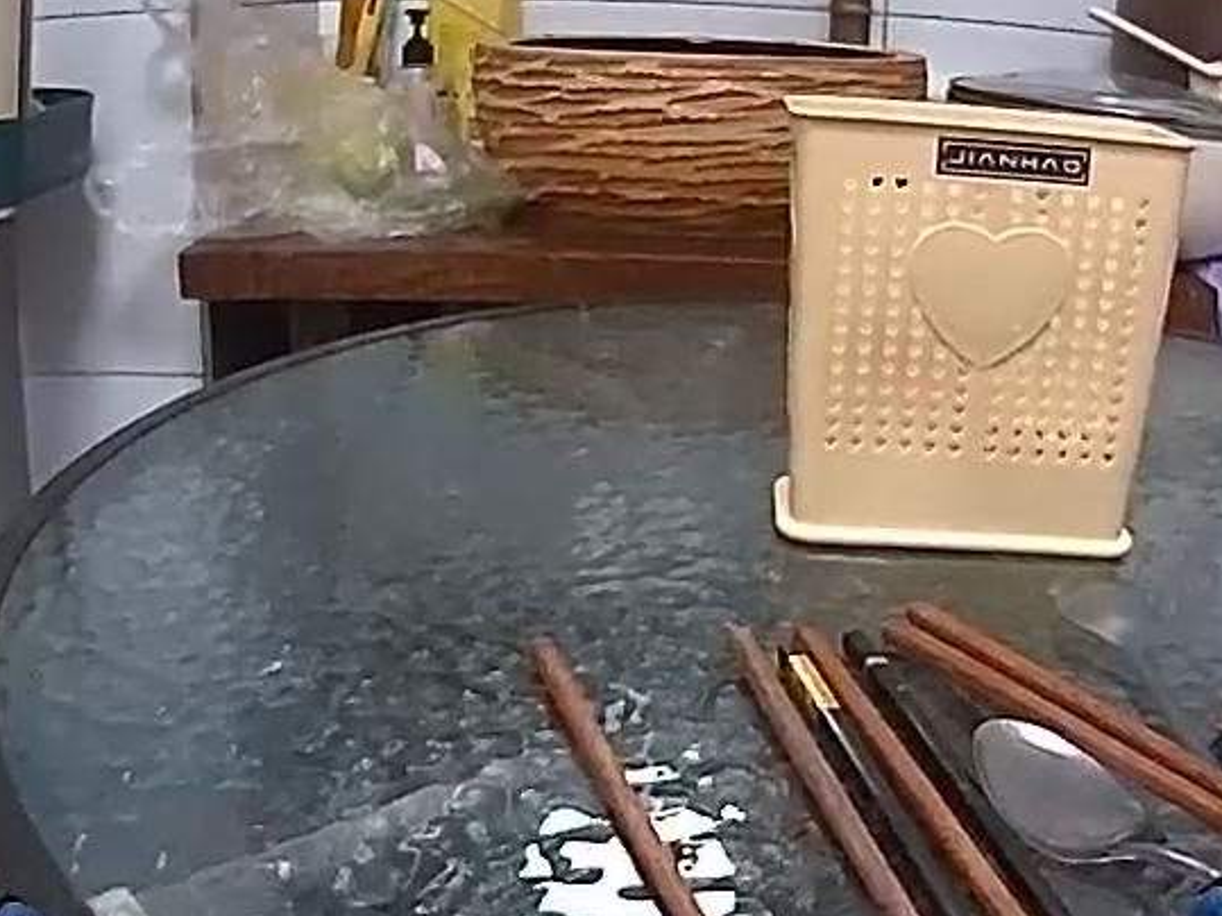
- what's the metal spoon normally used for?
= eating or serving food
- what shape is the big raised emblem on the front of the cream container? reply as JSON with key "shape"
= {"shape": "heart"}
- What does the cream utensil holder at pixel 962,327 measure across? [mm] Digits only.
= 134
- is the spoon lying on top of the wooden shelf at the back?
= No, the spoon is on the glass table.
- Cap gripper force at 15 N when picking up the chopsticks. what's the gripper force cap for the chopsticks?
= 15 N
